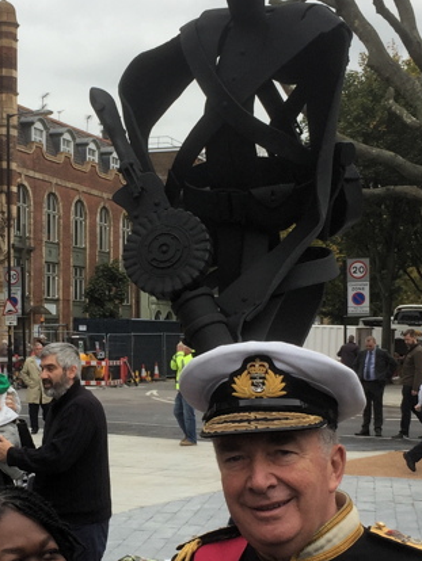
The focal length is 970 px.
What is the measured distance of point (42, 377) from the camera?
5791 millimetres

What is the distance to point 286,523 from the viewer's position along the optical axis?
2010 mm

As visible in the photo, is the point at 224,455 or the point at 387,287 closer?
the point at 224,455

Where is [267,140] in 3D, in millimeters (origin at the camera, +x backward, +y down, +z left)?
(-4258, -618, -251)

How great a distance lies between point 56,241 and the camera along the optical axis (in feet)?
181

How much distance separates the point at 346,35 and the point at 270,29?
1.12ft

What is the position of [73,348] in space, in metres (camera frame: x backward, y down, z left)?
(-5.85, 0.42, 0.83)

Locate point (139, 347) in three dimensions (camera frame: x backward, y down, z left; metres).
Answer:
(-37.12, 2.59, 2.77)

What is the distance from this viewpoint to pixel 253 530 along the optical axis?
203 centimetres

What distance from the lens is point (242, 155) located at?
14.4 ft

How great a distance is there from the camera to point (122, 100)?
4.56m

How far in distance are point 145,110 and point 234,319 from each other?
1168 millimetres

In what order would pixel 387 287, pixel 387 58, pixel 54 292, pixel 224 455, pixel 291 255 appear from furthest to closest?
pixel 54 292 > pixel 387 287 > pixel 387 58 > pixel 291 255 > pixel 224 455

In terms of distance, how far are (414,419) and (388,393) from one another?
25.6ft

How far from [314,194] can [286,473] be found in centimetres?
239

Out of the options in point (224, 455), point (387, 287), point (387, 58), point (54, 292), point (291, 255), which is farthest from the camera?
point (54, 292)

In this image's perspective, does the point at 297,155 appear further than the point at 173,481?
No

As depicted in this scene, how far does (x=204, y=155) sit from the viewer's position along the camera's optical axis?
4888mm

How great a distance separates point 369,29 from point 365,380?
20.8 ft

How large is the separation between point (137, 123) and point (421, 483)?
28.1ft

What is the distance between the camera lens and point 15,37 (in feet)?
163

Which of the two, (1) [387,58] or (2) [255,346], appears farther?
(1) [387,58]

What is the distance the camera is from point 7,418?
6.15 m
